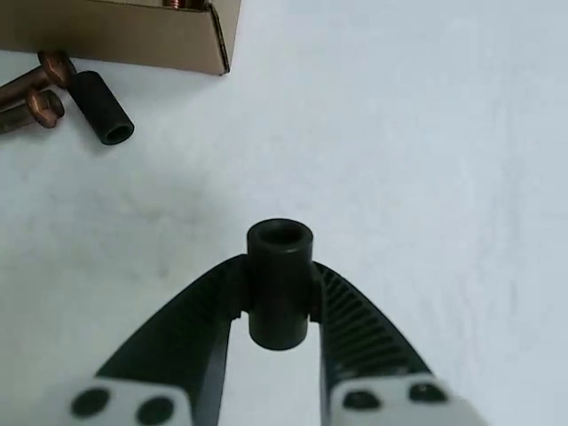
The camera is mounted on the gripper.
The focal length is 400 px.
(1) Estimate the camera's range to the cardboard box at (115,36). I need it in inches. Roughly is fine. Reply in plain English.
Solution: Along the camera's viewing axis, the cardboard box at (115,36) is 8in out.
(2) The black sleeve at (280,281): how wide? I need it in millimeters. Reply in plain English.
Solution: The estimated width of the black sleeve at (280,281) is 21mm.
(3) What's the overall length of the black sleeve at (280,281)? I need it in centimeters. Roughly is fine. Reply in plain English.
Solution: The span of the black sleeve at (280,281) along its longest direction is 4cm.
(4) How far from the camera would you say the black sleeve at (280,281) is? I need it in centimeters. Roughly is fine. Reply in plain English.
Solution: The black sleeve at (280,281) lies at roughly 12cm from the camera.
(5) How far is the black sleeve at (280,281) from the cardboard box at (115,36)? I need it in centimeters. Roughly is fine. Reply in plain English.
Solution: The 3D distance between the black sleeve at (280,281) and the cardboard box at (115,36) comes to 16cm.
